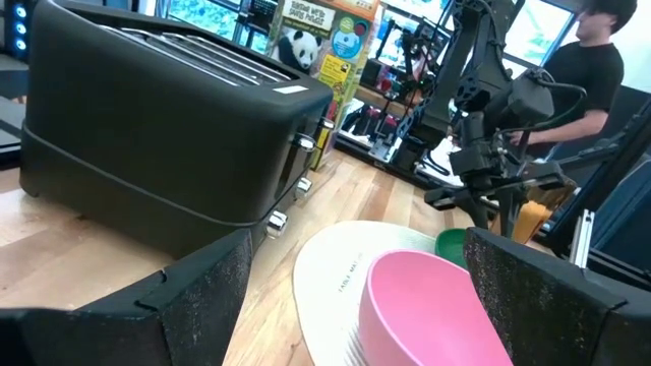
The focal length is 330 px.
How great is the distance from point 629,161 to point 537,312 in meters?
0.754

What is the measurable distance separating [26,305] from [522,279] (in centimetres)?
29.4

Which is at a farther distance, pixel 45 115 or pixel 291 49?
pixel 291 49

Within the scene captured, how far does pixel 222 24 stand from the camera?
3.405m

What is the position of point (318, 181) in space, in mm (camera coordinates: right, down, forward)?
(-17, -8, 569)

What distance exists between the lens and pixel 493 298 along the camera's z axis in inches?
3.58

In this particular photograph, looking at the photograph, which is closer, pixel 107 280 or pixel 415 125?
pixel 107 280

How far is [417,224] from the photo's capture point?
0.566m

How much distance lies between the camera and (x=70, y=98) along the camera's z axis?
247 millimetres

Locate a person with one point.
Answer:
(600, 61)

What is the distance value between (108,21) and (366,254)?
1.209 feet

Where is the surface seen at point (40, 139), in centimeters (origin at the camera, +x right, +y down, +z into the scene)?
(-23.5, -3.8, 26.5)

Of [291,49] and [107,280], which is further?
[291,49]

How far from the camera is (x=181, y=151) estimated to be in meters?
0.246

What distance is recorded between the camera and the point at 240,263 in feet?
0.312

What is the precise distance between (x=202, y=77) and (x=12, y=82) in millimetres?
2789

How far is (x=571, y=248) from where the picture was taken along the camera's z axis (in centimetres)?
65.3

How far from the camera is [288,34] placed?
525mm
